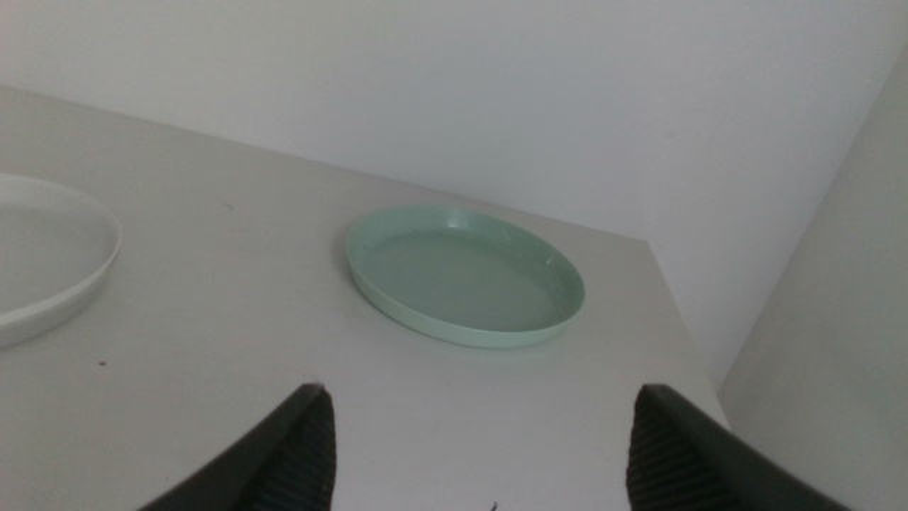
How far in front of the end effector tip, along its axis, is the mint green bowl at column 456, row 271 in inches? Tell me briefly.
14.9 in from the fingertips.
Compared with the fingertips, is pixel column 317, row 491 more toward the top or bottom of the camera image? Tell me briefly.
Pixel column 317, row 491 is nearer the bottom of the camera image than the fingertips.
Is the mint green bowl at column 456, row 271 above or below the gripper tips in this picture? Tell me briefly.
The mint green bowl at column 456, row 271 appears above the gripper tips in the picture.
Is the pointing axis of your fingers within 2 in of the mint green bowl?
no
